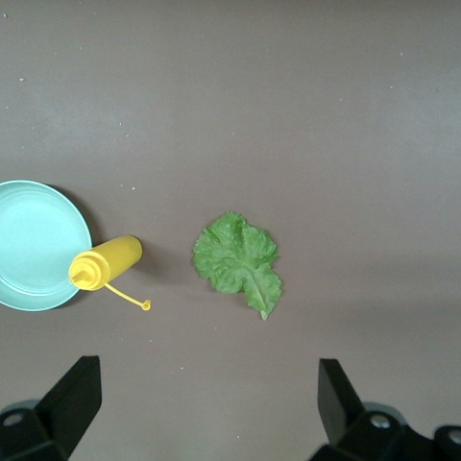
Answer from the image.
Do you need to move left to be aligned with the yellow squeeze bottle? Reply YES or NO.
YES
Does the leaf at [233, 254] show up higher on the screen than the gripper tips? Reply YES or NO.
YES.
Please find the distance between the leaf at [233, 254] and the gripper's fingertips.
The fingertips are 390 mm from the leaf at [233, 254].
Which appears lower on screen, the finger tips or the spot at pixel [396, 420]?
In the image, the spot at pixel [396, 420] appears lower than the finger tips.
